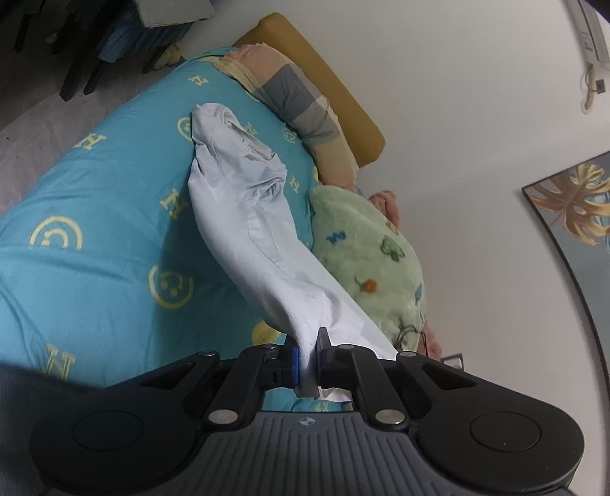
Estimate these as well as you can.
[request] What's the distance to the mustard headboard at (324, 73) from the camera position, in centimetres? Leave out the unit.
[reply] 99.7
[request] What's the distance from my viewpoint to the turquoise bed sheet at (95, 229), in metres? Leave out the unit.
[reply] 0.303
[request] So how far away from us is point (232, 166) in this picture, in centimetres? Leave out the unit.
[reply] 48.6
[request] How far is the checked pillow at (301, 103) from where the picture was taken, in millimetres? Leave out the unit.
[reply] 825
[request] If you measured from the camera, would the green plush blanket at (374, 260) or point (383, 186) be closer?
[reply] green plush blanket at (374, 260)
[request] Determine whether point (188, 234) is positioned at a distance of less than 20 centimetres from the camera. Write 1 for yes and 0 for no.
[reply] 0
